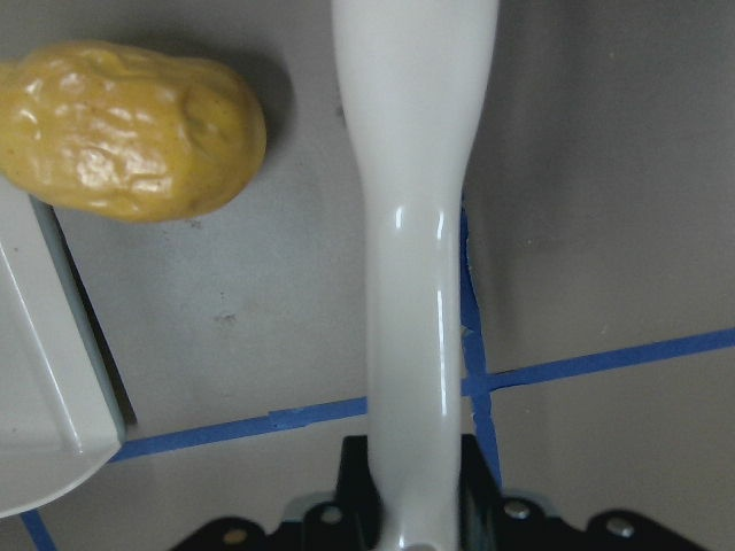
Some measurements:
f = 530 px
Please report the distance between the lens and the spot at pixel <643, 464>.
The estimated depth of the spot at pixel <643, 464> from the camera is 27.4 centimeters.
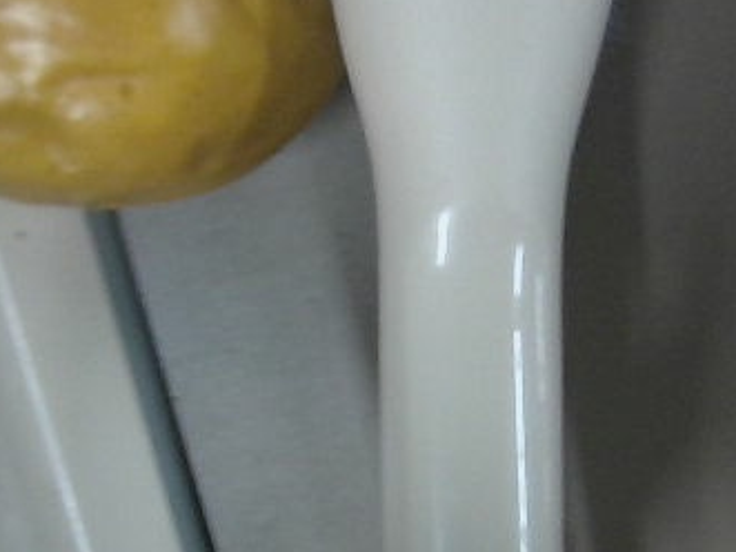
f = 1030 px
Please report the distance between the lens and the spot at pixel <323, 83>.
The estimated depth of the spot at pixel <323, 83> from the camera is 14.9 centimeters.
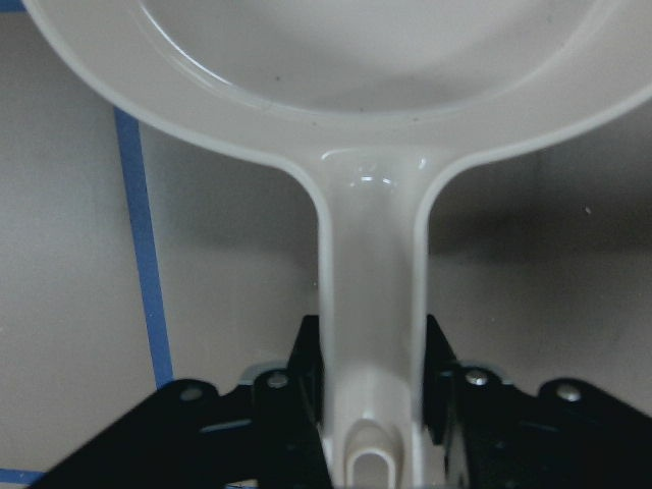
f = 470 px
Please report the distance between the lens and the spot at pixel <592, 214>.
The estimated depth of the spot at pixel <592, 214> from the camera is 19.5 centimeters.
